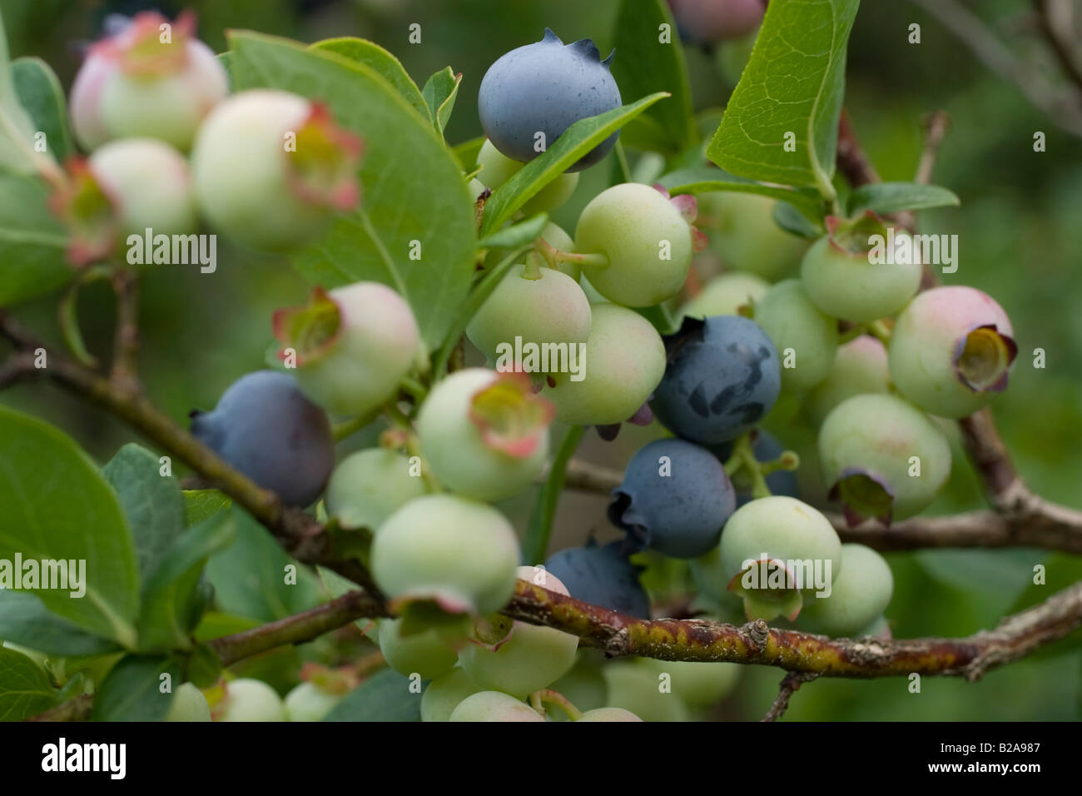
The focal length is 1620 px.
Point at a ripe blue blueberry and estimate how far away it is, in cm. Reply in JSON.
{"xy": [270, 435], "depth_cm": 13.8}
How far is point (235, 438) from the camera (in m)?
0.138
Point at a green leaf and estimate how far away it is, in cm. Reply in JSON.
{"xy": [389, 180], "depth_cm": 13.9}
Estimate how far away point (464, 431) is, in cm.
12.8
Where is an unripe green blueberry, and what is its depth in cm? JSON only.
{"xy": [274, 169], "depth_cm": 12.3}
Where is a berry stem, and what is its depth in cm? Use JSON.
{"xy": [569, 256], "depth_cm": 16.1}
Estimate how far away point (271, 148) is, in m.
0.123
